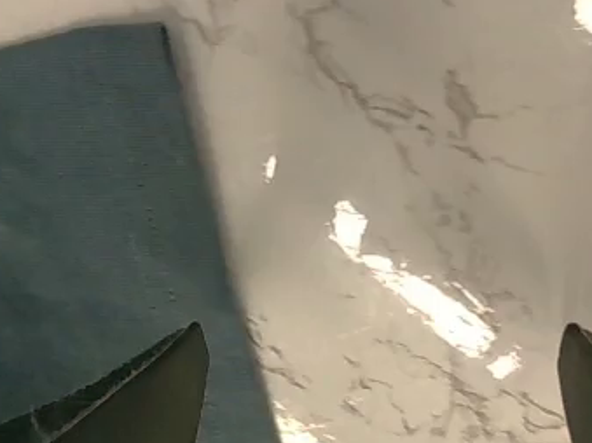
1. Need depth of the spot at pixel [173, 63] from the camera. Use inches.
5.8 inches.
2. depth of the spot at pixel [27, 77]
Use inches.
6.2 inches.
3. I want to know how far the spot at pixel [414, 318] is from the camera. Use inches.
6.2 inches.
4. How far is it from the spot at pixel [81, 206] over to the spot at pixel [369, 351]? Use inches.
3.0 inches.
5. Tell me the distance from the viewpoint to the spot at pixel [302, 415]. Use inches.
6.9 inches.
6. Tell me the distance between the camera and the spot at pixel [369, 351]. Use inches.
6.4 inches.
